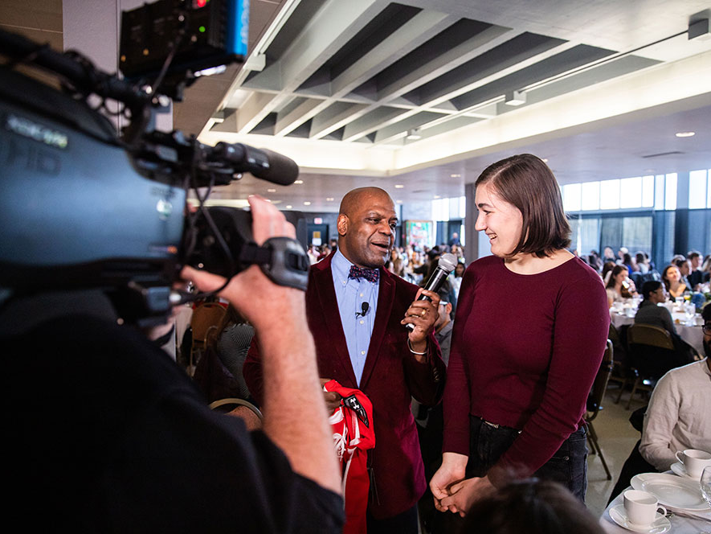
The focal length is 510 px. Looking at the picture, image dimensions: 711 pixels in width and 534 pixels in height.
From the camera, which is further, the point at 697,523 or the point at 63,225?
the point at 697,523

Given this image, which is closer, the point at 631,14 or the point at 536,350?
the point at 536,350

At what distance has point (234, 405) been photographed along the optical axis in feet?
6.82

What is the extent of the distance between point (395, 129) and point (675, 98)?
421 centimetres

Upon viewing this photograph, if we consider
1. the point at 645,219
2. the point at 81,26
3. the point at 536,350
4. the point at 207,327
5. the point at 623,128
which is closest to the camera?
the point at 536,350

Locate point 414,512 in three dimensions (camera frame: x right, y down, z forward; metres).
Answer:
(0.21, 0.87, 1.81)

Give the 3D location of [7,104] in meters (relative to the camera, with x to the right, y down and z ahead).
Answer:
(-0.30, -0.14, 0.45)

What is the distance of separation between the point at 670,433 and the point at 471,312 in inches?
53.3

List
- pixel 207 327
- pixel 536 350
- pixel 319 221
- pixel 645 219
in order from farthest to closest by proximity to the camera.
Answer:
pixel 319 221 → pixel 645 219 → pixel 207 327 → pixel 536 350

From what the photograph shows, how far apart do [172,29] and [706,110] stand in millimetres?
5709

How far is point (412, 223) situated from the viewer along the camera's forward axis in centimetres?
2251

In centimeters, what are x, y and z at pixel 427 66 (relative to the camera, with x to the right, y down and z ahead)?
(70, -195, 494)

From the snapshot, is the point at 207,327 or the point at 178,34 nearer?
the point at 178,34

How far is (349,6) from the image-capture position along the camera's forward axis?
395cm

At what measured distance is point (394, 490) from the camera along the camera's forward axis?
1727mm

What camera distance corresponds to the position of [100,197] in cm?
52

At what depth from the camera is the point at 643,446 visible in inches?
87.2

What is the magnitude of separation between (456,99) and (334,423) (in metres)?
5.94

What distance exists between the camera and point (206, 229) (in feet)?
2.26

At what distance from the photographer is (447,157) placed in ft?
27.6

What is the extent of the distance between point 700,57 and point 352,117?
3.96m

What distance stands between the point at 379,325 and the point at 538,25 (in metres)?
3.08

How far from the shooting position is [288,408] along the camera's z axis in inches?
27.0
